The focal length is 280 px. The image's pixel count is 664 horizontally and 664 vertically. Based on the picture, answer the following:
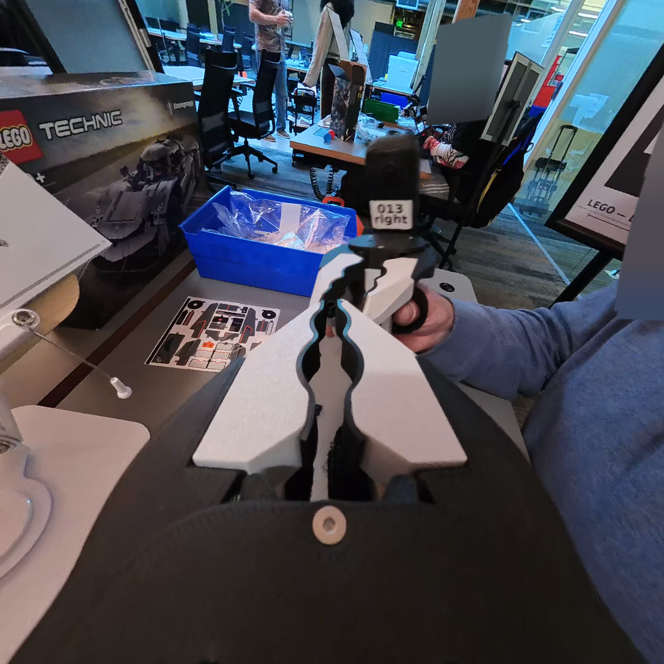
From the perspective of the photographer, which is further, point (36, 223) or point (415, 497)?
point (36, 223)

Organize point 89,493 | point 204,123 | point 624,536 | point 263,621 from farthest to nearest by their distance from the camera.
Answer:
point 204,123
point 89,493
point 624,536
point 263,621

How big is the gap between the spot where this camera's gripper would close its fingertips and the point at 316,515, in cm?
11.2

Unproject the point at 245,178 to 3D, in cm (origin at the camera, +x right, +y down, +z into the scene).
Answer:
(-91.2, -160.8, 292.0)

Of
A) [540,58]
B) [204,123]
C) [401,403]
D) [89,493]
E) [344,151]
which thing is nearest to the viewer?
[401,403]

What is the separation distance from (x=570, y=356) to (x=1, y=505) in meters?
0.620

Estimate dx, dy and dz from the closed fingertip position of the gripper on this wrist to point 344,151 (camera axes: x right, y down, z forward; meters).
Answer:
(0.068, -0.934, 1.312)

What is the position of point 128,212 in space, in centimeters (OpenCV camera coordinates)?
(-30.1, -17.6, 41.2)

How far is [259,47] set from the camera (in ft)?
9.280

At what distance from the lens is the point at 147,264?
47.7cm

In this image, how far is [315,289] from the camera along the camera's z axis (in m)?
0.196

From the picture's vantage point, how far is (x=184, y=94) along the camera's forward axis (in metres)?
0.478

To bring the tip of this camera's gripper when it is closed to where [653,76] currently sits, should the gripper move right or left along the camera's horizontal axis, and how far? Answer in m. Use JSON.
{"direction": "right", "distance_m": 0.486}

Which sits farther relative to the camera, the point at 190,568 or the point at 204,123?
the point at 204,123

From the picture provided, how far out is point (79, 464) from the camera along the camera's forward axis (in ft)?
0.922

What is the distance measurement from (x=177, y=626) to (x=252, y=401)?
0.147ft

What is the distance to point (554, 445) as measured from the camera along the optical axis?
320mm

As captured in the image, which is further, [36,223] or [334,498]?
[334,498]

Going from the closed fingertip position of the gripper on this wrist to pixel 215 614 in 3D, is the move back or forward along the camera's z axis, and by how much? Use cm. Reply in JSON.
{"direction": "back", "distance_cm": 11.2}

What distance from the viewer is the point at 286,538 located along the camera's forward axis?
0.156ft

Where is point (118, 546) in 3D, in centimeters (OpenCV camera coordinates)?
(-3.8, 3.8, 5.0)

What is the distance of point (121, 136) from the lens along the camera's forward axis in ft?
1.226

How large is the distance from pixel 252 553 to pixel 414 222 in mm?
279

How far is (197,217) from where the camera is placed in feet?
1.611

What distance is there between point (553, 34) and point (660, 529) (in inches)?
225.27

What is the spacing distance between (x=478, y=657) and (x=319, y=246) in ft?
1.845

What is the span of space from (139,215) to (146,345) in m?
0.206
